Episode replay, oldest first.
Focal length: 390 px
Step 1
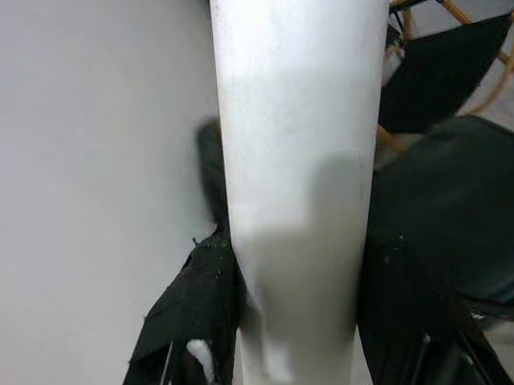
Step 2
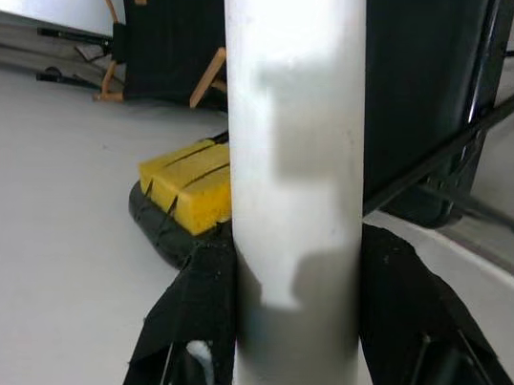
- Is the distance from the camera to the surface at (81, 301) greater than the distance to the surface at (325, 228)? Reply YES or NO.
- YES
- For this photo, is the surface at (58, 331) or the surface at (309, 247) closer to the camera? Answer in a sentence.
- The surface at (309, 247) is closest.
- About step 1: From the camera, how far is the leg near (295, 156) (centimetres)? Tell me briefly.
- Estimated at 6.9 centimetres.
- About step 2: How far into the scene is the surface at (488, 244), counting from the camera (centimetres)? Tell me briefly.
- Roughly 88.4 centimetres from the viewpoint.
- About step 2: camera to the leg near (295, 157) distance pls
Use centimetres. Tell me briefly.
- Estimated at 7.4 centimetres.
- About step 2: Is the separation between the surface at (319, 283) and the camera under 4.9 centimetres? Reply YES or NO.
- NO
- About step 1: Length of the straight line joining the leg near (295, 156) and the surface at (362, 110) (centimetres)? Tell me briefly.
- Roughly 1.5 centimetres.
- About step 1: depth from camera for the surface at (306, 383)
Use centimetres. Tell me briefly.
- Somewhere near 9.0 centimetres.
